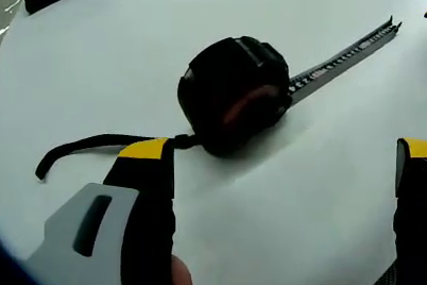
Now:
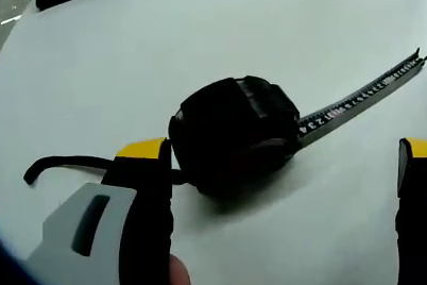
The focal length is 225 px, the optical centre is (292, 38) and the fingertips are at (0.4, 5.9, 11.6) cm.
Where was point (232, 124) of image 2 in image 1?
[235, 73]
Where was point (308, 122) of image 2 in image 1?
[296, 82]
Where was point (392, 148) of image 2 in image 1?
[374, 108]
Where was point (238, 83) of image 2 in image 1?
[236, 41]
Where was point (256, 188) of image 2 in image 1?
[256, 142]
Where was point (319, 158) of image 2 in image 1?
[308, 113]
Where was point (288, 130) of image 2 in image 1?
[281, 80]
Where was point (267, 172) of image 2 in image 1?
[264, 127]
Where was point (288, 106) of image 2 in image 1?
[279, 58]
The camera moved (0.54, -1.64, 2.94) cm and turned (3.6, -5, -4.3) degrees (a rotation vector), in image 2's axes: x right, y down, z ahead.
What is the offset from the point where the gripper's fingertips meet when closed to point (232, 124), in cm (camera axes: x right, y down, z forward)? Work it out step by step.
In image 1: (235, 73)
Lens distortion: too large to triangulate
Depth by eye ≈ 10.4 cm
Right of the camera ≈ -3.0 cm
Down from the camera ≈ 4.3 cm
Offset = (right, down, depth) − fingertips = (-3.0, 4.3, 10.4) − (0.4, 5.9, 11.6) = (-3.4, -1.6, -1.2) cm
Would closing now pinch that exact spot? maybe
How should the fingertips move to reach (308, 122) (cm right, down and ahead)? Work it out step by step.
In image 1: (296, 82)
Lens distortion: too large to triangulate
Depth by eye ≈ 19.9 cm
Right of the camera ≈ 1.5 cm
Down from the camera ≈ 7.8 cm
Offset = (right, down, depth) − fingertips = (1.5, 7.8, 19.9) − (0.4, 5.9, 11.6) = (1.1, 1.9, 8.3) cm
Would closing now pinch that exact spot? no
